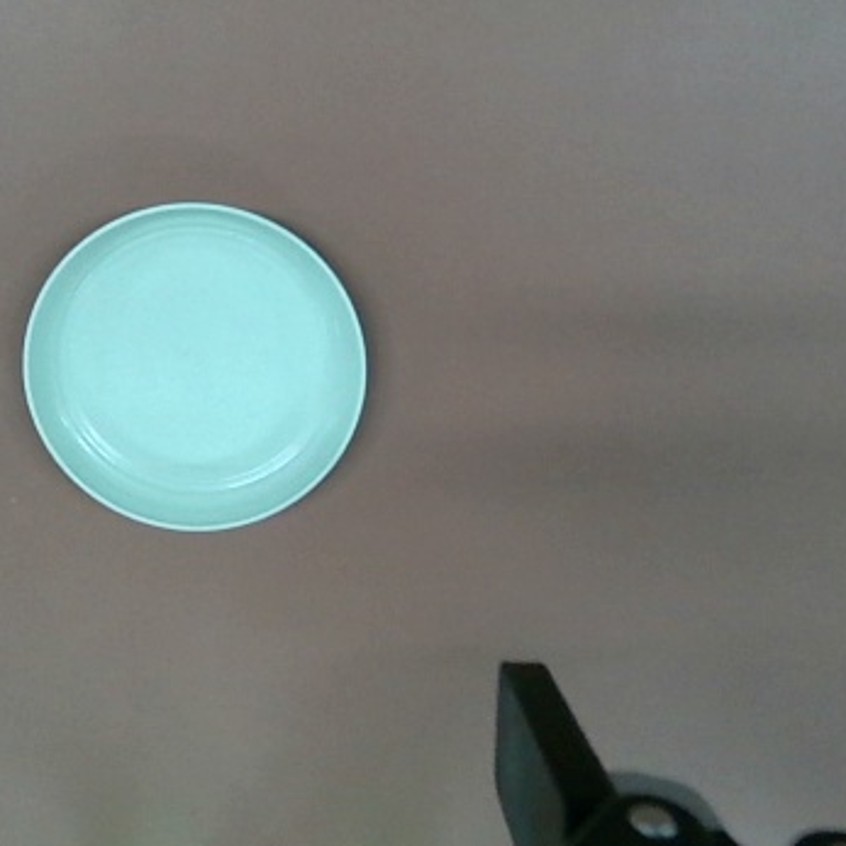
Is the blue plate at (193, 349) sitting left or right of the fingertips? Use a full sentence.
To reach the blue plate, the hand has to go left.
How much do I need to move up or down, in my own frame, to center the gripper on the blue plate? (Unit: centimetres) Use a full sentence.
On the wrist cam picture, the blue plate is away from where the fingers aim, vertically, by 0.7 cm up.
How far in the gripper's pointing direction does the blue plate lie beyond the fingertips? (Unit: centimetres) Use a full sentence.
Depth-wise, along the approach, the blue plate lies in front of the fingers by 40.8 cm.
